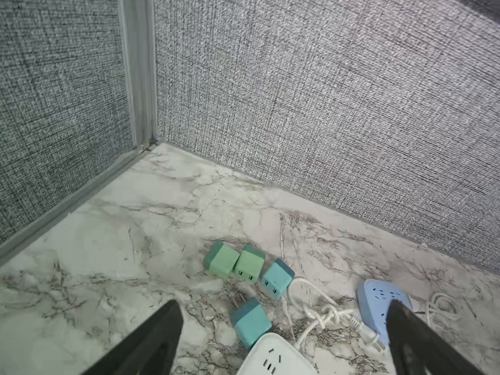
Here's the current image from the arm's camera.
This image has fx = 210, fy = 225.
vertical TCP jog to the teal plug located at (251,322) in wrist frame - Down by 18.4 centimetres.
